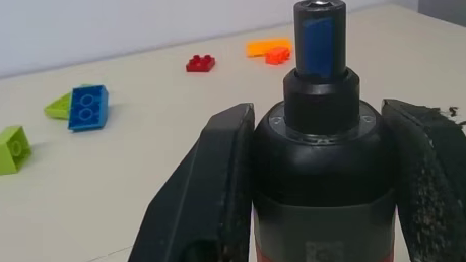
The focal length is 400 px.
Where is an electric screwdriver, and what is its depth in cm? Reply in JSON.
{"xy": [321, 169], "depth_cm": 7.9}
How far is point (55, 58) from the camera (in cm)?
56.5
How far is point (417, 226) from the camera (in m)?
0.075
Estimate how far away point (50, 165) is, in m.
0.350
